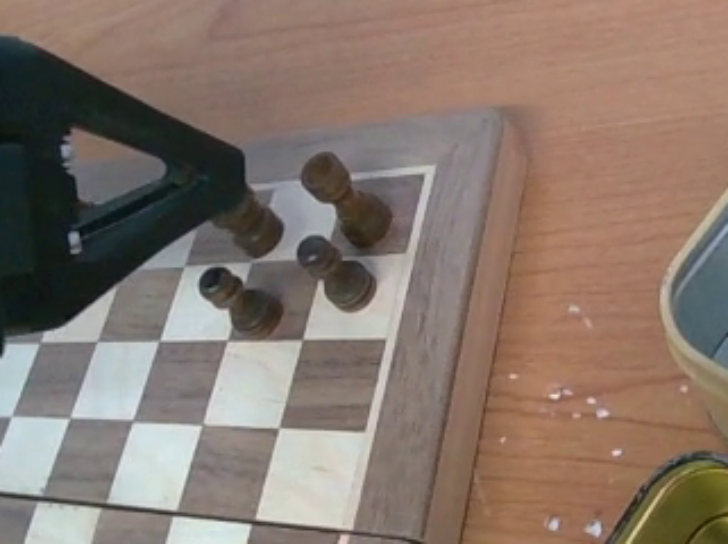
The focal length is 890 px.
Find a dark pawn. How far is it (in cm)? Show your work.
Location: (255, 309)
Endpoints: (200, 282), (276, 327)
Apparent size = sqrt((276 - 200)^2 + (327 - 282)^2) = 88 px
Physical size ≈ 2.8 cm
Depth = focal length * physical size / apparent size = 890 * 2.8 / 88 = 28.3 cm
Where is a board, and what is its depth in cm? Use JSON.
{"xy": [12, 517], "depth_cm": 30.4}
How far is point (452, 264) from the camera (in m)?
0.27
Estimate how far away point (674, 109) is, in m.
0.29
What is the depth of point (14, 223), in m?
0.19
